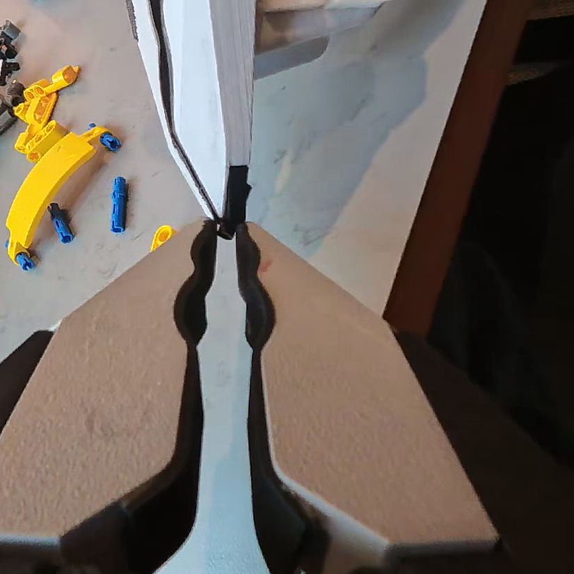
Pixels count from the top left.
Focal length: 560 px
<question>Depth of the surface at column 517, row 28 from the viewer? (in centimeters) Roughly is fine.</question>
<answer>Depth: 18 cm.</answer>
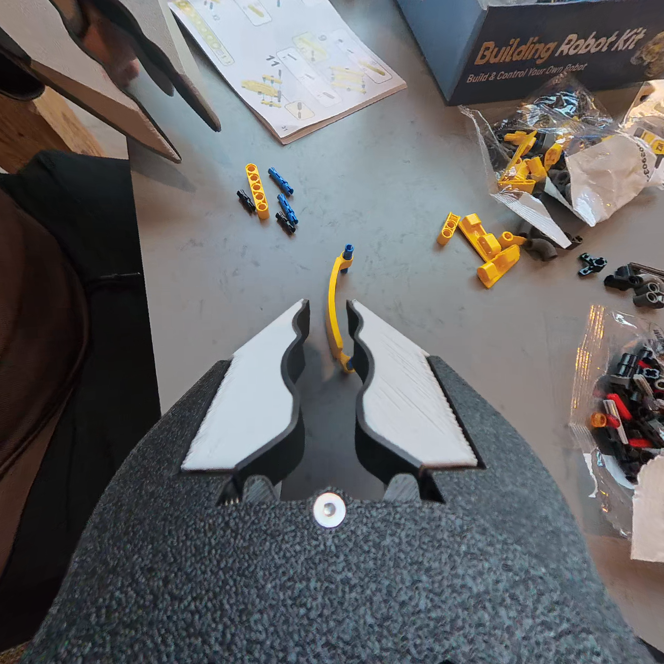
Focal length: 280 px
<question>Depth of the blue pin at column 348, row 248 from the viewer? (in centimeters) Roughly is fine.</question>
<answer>Depth: 16 cm.</answer>
